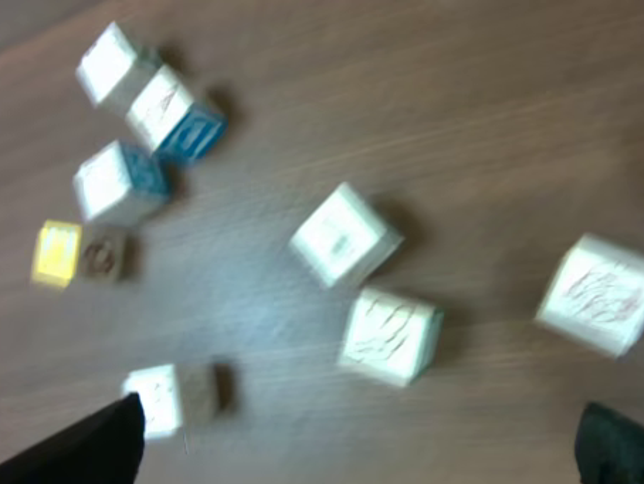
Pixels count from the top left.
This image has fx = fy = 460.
[request] How far off are the gripper fingertips from the yellow cube at (60, 234), in cm? Roughly is fine.
[reply] 23 cm
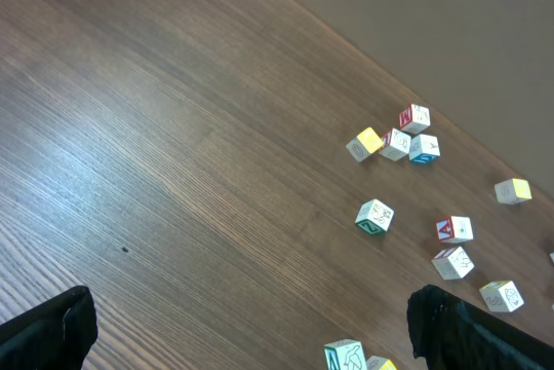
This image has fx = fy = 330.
[request] How far off are the gripper fingertips from the green-faced cube at (377, 214), in cm? Roughly is fine.
[reply] 34 cm
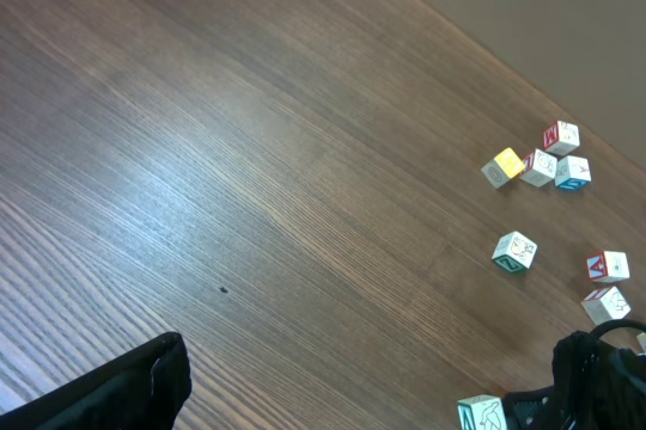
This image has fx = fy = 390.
[request] How far off are the gripper fingertips from the white cube at (480, 410), in cm? Roughly is fine.
[reply] 29 cm
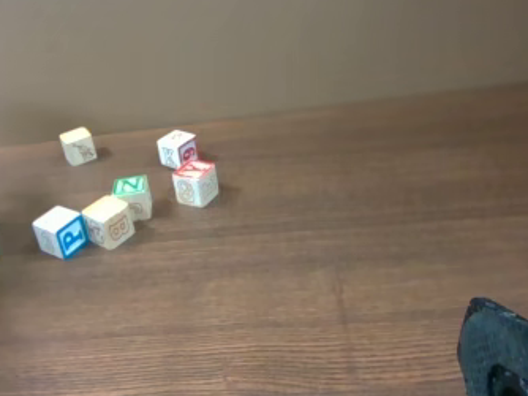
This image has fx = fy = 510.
[request] How far off are the gripper fingertips from the green-faced cube at (132, 189), in cm? Roughly is fine.
[reply] 37 cm
